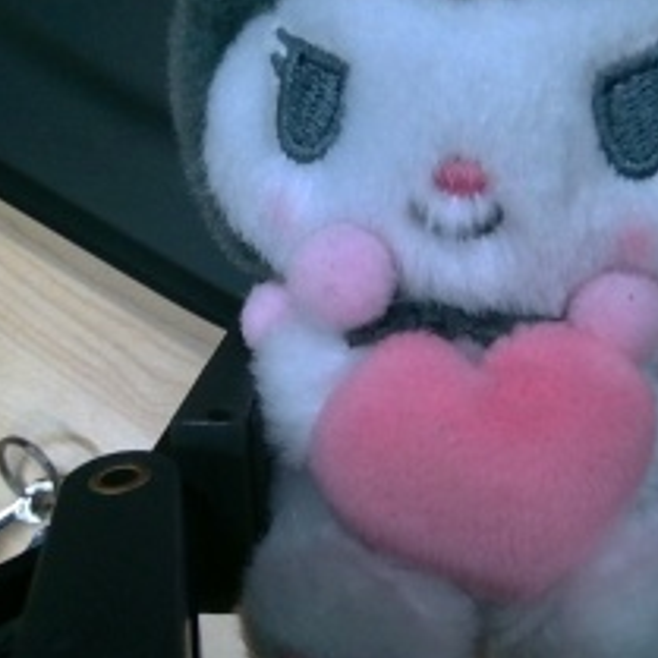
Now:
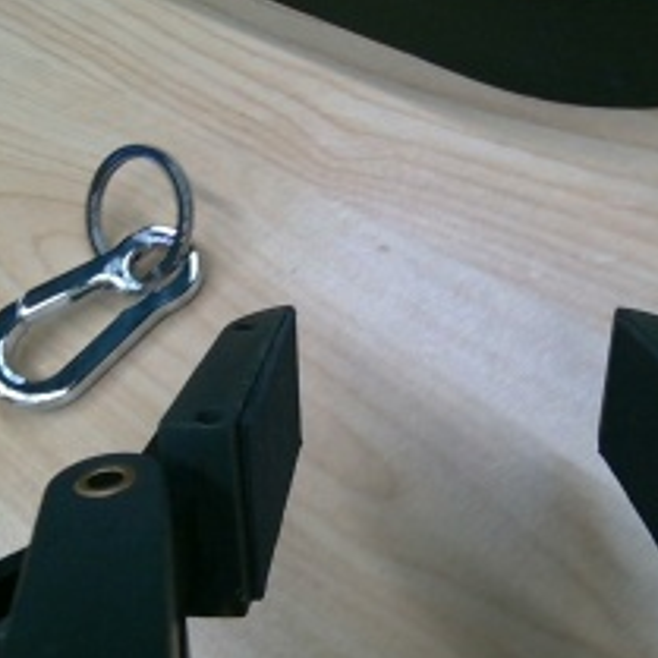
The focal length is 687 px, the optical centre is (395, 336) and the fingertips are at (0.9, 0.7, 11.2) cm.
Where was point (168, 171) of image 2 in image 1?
[31, 452]
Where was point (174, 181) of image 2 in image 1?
[37, 459]
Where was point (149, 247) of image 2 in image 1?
[41, 493]
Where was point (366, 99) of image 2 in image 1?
[166, 349]
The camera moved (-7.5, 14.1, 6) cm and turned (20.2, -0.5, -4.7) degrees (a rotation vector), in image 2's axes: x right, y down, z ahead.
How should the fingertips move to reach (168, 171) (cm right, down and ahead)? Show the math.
Same point in image 1: (31, 452)
Lens distortion: small
Without the rotation = (31, 452) rotated by (-20.2, 0.5, 4.7) degrees = (-27, 691)
Parallax in y = 691 - 171 = 520 px
Pixels from centre = 691 - 336 = 355 px
Depth = (focal length · move down - pixels from centre · move ahead) / parallax = (687 · 14.1 - 355 · 6) / 520 = (9686.7 - 2130) / 520 = 7556.7 / 520 = 14.5 cm
Right of the camera = (x - centre x) · depth / focal length = (168 - 395) · 14.5 / 687 = -4.8 cm
Down from the camera = (y - centre y) · depth / focal length = (171 - 336) · 14.5 / 687 = -3.5 cm
From the fingertips = (right, down, depth) - fingertips = (-4.8, -3.5, 14.5) - (0.9, 0.7, 11.2) = (-5.7, -4.2, 3.3) cm
Is that point where the fingertips would close? no
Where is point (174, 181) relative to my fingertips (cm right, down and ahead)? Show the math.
Same point in image 1: (37, 459)
Lens distortion: small
Without the rotation = (37, 459) rotated by (-20.2, 0.5, 4.7) degrees = (-22, 701)
Parallax in y = 701 - 181 = 520 px
Pixels from centre = 701 - 336 = 365 px
Depth = (focal length · move down - pixels from centre · move ahead) / parallax = (687 · 14.1 - 365 · 6) / 520 = (9686.7 - 2190) / 520 = 7496.7 / 520 = 14.4 cm
Right of the camera = (x - centre x) · depth / focal length = (174 - 395) · 14.4 / 687 = -4.6 cm
Down from the camera = (y - centre y) · depth / focal length = (181 - 336) · 14.4 / 687 = -3.2 cm
From the fingertips = (right, down, depth) - fingertips = (-4.6, -3.2, 14.4) - (0.9, 0.7, 11.2) = (-5.5, -3.9, 3.2) cm
Is that point where the fingertips would close? no
